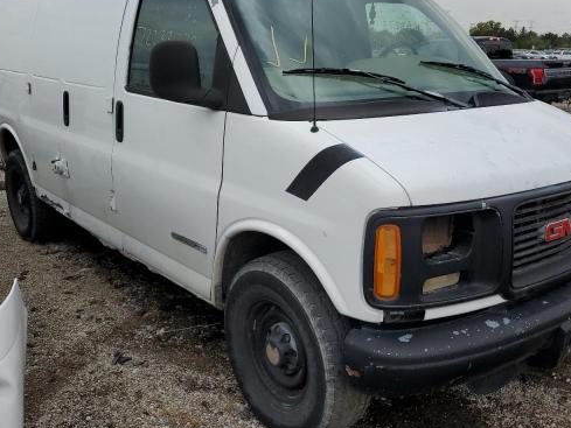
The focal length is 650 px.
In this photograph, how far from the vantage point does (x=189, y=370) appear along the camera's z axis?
362 centimetres

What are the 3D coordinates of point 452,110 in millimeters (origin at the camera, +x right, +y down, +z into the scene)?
(786, -489, 3030)

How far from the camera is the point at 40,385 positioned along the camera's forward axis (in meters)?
3.51

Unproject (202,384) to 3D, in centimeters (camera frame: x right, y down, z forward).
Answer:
(-43, 89, 349)

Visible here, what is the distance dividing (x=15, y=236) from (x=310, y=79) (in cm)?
406

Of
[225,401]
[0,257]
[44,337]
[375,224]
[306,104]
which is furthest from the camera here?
[0,257]

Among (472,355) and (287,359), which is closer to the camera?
(472,355)

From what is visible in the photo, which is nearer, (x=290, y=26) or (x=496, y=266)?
(x=496, y=266)

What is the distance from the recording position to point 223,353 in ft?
12.4

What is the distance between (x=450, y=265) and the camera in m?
2.42

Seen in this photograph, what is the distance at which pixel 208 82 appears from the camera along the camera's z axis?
3.14 meters

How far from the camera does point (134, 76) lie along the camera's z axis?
3.69 m

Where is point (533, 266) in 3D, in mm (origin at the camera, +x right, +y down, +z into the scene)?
(1020, 217, 2661)

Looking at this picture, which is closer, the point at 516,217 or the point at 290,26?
the point at 516,217

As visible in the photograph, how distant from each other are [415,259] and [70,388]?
208 cm

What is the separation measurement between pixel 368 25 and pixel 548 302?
5.61 ft

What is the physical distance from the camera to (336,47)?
3196 mm

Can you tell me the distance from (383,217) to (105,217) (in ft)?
7.70

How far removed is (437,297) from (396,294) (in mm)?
177

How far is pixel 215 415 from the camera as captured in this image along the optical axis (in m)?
3.22

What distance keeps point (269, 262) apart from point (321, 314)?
0.37 m

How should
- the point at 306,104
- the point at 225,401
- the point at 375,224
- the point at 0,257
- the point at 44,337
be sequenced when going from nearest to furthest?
the point at 375,224, the point at 306,104, the point at 225,401, the point at 44,337, the point at 0,257

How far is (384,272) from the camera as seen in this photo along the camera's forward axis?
7.78ft
